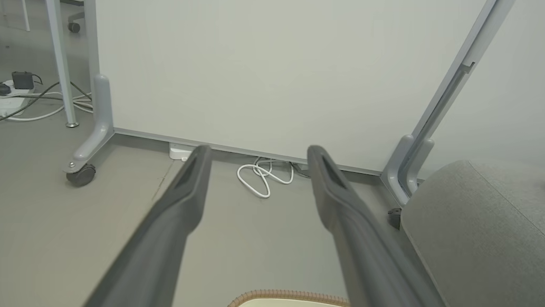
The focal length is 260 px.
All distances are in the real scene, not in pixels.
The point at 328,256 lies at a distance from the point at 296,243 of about 8.8 cm.
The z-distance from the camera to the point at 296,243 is 69.8 cm.
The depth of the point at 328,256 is 68.9 cm.
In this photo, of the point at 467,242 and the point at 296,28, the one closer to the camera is the point at 467,242.
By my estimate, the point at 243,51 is 66.8 cm from the camera.
